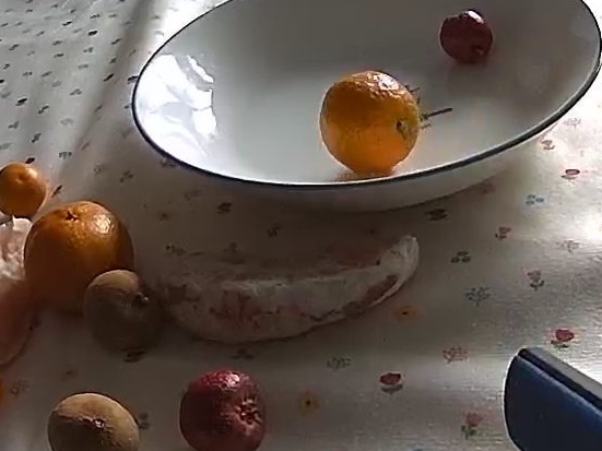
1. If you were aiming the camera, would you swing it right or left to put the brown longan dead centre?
Left.
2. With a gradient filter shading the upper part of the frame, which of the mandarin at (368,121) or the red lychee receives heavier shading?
The mandarin.
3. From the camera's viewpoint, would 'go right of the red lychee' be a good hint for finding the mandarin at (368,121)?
Yes.
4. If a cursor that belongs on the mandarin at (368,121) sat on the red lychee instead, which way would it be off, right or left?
Left.
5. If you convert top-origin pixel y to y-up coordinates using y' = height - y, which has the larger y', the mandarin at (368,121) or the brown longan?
The mandarin.
